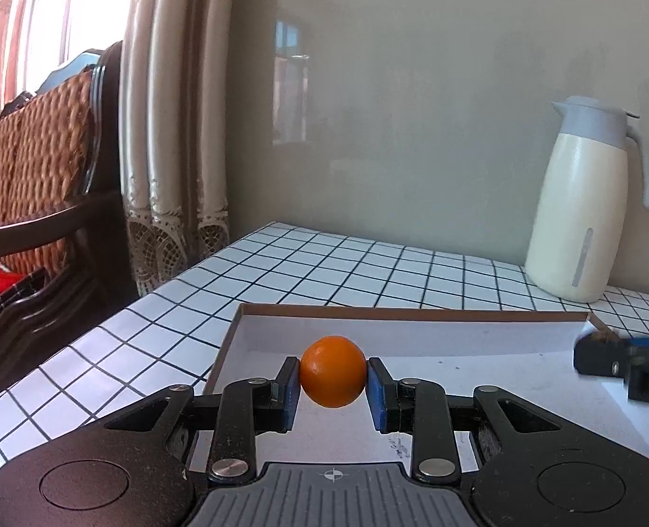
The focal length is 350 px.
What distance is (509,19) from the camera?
1.284ft

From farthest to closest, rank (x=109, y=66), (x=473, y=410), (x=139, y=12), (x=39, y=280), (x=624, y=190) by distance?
(x=39, y=280) → (x=109, y=66) → (x=139, y=12) → (x=624, y=190) → (x=473, y=410)

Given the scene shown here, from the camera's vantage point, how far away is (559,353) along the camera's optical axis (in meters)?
0.281

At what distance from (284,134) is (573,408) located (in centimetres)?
57.6

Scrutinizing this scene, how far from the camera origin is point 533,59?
401mm

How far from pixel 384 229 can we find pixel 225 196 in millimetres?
290

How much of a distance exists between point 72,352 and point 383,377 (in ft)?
0.952

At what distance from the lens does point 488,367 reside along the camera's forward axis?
0.879ft

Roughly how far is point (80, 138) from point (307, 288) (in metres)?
0.581

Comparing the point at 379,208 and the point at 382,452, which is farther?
the point at 379,208

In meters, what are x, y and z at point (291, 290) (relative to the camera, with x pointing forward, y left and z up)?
(0.395, 0.037, -0.030)

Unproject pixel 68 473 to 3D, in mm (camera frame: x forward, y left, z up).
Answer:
(46, 51, -40)

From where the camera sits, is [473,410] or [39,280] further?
[39,280]

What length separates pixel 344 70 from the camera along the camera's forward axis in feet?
1.694

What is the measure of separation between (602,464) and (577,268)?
42.0 cm

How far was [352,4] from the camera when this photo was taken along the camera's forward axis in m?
0.470

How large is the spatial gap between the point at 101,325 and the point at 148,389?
11.7cm

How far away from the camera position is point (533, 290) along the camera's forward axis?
418mm

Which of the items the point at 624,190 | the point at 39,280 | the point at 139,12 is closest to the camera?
the point at 624,190

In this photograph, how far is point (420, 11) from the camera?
43.8cm

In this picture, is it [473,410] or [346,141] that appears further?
[346,141]

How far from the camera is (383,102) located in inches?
20.22

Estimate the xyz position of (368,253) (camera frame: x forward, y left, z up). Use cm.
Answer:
(51.2, -6.4, 1.5)
